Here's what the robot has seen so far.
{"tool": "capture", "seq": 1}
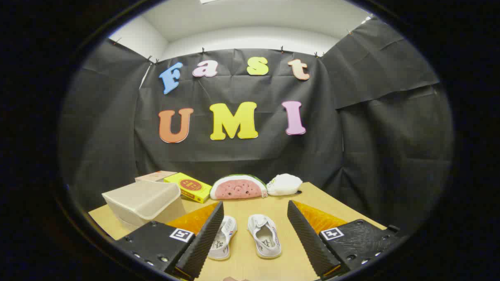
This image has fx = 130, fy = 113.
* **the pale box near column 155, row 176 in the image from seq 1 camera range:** 67.1cm
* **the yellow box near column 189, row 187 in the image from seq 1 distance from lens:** 63.0cm
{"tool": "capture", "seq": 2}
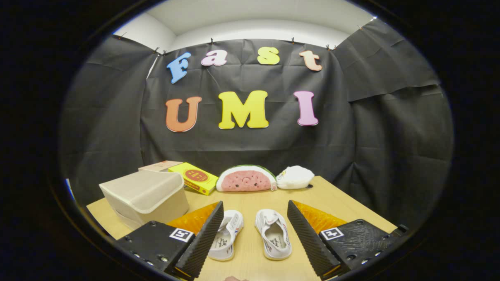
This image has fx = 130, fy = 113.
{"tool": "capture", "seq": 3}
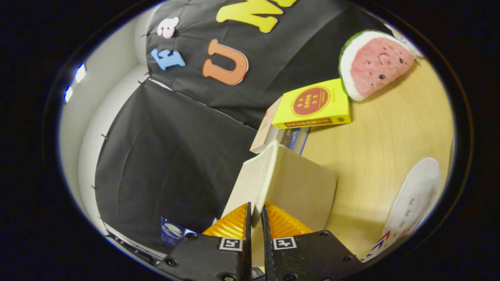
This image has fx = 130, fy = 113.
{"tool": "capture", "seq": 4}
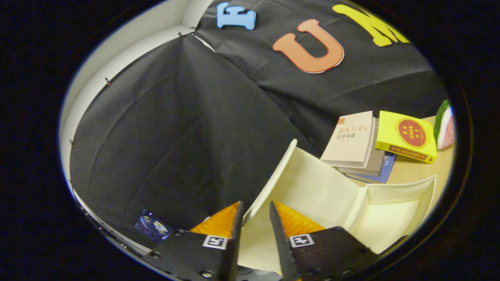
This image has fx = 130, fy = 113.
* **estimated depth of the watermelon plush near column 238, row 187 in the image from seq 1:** 62.4cm
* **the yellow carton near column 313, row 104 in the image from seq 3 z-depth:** 37.4cm
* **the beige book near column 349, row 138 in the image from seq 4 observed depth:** 39.6cm
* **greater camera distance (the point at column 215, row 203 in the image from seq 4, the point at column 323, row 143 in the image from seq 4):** The point at column 323, row 143 in the image from seq 4
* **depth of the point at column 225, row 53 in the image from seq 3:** 58.9cm
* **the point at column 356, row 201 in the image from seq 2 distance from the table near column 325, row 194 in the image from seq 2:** 17.3cm
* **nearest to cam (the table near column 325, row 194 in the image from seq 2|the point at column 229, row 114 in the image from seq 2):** The table near column 325, row 194 in the image from seq 2
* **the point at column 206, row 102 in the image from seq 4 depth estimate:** 73.8cm
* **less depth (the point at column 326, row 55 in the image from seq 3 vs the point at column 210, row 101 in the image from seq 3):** The point at column 326, row 55 in the image from seq 3
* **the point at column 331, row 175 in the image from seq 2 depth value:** 87.6cm
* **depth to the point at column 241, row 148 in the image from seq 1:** 96.4cm
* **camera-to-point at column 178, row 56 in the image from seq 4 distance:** 67.5cm
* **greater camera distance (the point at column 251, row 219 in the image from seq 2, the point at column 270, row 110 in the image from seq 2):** The point at column 270, row 110 in the image from seq 2
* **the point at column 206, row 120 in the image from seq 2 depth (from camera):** 94.9cm
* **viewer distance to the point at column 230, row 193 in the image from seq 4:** 76.2cm
